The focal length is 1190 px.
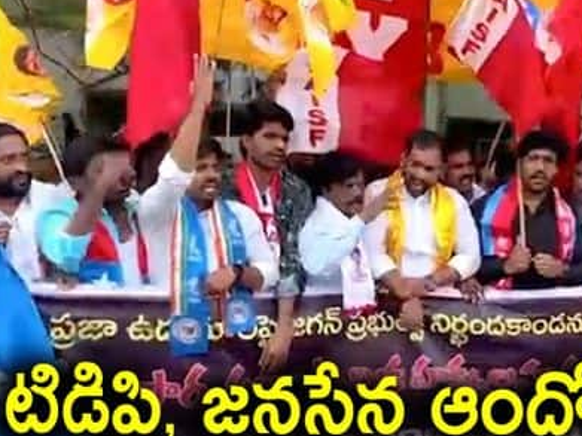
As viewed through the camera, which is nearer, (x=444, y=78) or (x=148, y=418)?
(x=148, y=418)

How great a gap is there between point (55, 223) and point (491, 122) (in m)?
13.3

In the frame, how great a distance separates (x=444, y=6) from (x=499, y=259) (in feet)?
4.76

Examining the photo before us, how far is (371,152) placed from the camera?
527cm

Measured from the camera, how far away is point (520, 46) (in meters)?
5.01

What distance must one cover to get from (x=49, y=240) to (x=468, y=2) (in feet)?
7.56

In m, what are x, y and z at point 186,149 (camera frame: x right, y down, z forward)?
(-0.34, -0.23, 3.98)

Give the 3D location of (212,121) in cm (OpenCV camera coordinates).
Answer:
(-35, -43, 533)

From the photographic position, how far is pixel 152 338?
4098mm

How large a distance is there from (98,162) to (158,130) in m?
0.24

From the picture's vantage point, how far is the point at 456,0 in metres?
5.53

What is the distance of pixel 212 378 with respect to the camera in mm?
4179

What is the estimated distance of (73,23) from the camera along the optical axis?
36.1 feet

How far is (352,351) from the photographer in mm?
4385

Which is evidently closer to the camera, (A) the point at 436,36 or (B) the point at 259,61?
(B) the point at 259,61

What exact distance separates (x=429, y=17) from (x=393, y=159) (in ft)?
2.56

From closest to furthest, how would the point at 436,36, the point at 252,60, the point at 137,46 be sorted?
1. the point at 137,46
2. the point at 252,60
3. the point at 436,36

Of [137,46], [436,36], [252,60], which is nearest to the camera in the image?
[137,46]

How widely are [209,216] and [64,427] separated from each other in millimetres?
874

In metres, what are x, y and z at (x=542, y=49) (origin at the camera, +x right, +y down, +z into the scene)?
(1.05, -0.70, 4.90)

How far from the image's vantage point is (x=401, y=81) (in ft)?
17.8

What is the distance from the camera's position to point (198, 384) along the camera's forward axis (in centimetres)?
417

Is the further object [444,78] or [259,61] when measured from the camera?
[444,78]
